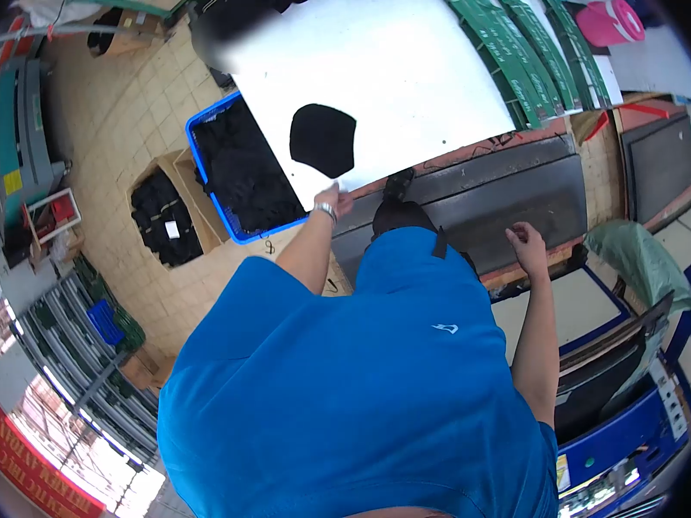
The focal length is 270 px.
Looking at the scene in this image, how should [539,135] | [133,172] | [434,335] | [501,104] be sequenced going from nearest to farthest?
1. [434,335]
2. [501,104]
3. [539,135]
4. [133,172]

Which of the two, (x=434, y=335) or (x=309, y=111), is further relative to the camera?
(x=309, y=111)

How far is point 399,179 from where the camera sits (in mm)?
1260

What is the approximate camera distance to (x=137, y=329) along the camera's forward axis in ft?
7.454

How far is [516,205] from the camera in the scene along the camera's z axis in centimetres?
120.4

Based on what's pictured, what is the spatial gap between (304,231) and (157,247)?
119.9 centimetres

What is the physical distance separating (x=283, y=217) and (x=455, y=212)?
874 mm

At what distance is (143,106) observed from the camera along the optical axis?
3.984 feet

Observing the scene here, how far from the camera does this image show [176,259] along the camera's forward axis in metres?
1.249

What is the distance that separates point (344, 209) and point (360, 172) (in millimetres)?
113

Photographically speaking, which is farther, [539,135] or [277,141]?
[539,135]

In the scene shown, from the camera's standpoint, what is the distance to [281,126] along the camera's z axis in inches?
25.65

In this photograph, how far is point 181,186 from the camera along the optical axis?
1.058 metres

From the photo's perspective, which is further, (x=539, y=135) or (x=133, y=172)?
(x=133, y=172)

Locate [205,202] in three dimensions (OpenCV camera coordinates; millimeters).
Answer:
(-676, -276, 1139)

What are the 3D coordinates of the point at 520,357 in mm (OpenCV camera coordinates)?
(302, 166, 359)

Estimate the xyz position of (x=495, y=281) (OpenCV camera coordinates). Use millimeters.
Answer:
(940, 137, 1468)

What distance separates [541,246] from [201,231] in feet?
4.300

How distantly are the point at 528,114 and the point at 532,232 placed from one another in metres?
0.291

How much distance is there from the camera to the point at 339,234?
148.2 centimetres

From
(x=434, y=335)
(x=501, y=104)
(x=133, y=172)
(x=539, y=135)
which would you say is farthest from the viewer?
(x=133, y=172)

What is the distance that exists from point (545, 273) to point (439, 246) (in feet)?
0.749

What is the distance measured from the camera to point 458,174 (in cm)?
118.4
